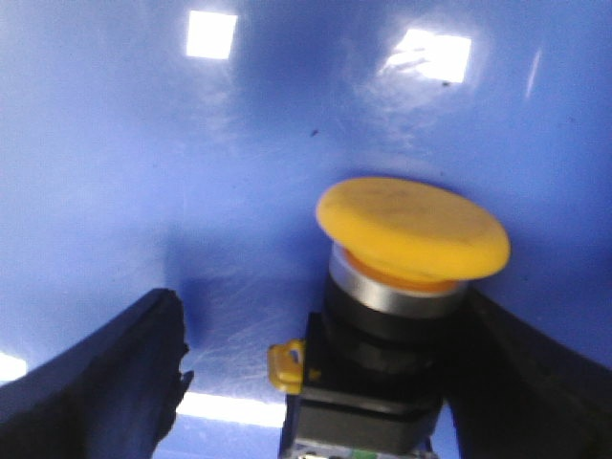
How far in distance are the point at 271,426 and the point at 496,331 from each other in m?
0.079

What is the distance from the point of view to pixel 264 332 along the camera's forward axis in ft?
0.419

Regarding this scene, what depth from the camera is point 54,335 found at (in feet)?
0.432

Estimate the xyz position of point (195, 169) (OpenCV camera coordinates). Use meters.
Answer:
(-0.027, -0.009, 0.114)

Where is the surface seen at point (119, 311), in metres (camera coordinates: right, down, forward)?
(-0.051, 0.028, 0.128)

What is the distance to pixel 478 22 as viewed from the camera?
101 millimetres

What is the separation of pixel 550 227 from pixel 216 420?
106 mm

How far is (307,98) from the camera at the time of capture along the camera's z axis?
0.354ft

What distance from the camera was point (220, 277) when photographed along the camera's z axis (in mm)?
123

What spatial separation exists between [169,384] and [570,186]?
0.345 ft

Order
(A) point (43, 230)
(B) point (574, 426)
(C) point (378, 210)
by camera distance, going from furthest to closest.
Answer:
1. (A) point (43, 230)
2. (C) point (378, 210)
3. (B) point (574, 426)

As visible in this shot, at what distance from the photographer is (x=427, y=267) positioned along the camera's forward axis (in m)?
0.087

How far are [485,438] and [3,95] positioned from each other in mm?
129

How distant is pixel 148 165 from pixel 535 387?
3.67 inches

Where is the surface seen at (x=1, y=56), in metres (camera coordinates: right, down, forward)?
(-0.070, -0.035, 0.108)

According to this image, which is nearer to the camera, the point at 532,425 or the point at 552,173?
the point at 532,425

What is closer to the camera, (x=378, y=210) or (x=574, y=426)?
(x=574, y=426)

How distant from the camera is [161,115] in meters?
0.111

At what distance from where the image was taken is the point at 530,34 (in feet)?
0.333

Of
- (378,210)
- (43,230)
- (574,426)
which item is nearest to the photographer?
(574,426)

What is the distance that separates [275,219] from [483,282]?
2.17 inches

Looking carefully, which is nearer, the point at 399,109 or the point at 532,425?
the point at 532,425

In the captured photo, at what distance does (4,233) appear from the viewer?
0.122 metres
